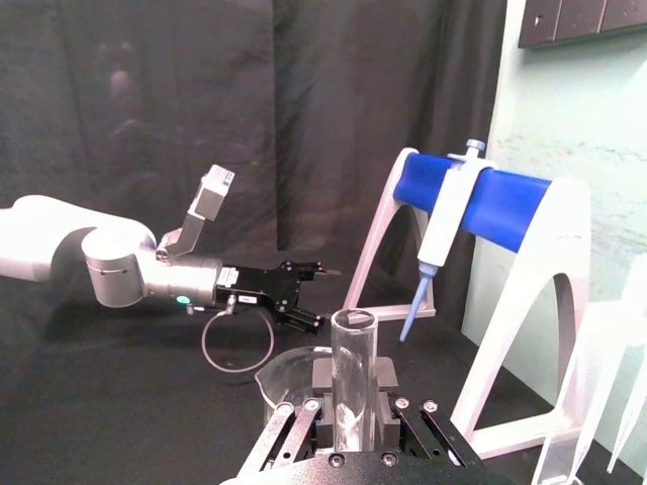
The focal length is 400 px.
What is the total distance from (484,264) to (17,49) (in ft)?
3.46

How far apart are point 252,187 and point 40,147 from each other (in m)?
0.41

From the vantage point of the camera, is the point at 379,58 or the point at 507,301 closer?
the point at 507,301

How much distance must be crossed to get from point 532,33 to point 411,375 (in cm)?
71.1

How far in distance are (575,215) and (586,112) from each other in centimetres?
52.0

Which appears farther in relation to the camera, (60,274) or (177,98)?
(177,98)

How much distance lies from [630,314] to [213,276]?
15.36 inches

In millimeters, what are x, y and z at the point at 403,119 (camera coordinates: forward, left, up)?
(916, -187, 286)

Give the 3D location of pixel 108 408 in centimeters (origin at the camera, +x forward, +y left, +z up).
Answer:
(42.2, 22.9, -17.7)

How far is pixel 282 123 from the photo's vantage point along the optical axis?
2.814 ft

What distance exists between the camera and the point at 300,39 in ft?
2.68

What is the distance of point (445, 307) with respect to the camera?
1038 mm

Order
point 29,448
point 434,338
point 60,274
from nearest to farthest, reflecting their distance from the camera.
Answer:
point 29,448, point 60,274, point 434,338

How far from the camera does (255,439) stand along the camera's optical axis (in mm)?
399

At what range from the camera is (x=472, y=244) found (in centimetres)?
95.7

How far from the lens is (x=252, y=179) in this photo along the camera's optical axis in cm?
85.9

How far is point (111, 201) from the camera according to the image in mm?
808

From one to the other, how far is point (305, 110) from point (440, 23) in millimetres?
352

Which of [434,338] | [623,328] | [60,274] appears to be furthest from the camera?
[434,338]

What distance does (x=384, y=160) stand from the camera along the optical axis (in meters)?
0.94

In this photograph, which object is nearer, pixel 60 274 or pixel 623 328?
pixel 623 328

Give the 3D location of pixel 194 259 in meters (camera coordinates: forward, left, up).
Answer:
(0.466, 0.150, -0.018)

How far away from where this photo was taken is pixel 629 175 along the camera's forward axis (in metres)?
0.66
